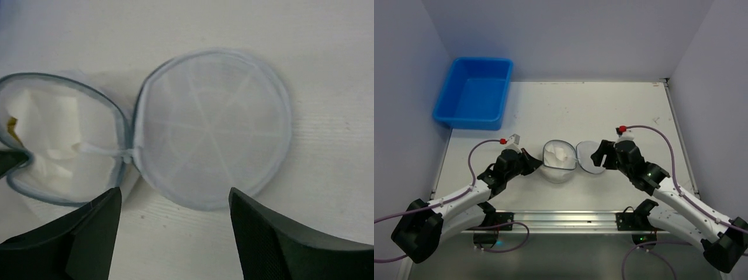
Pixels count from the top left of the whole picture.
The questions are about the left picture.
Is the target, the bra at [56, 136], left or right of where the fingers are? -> Left for the bra at [56, 136].
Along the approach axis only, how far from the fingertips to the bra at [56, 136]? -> 97 millimetres forward.
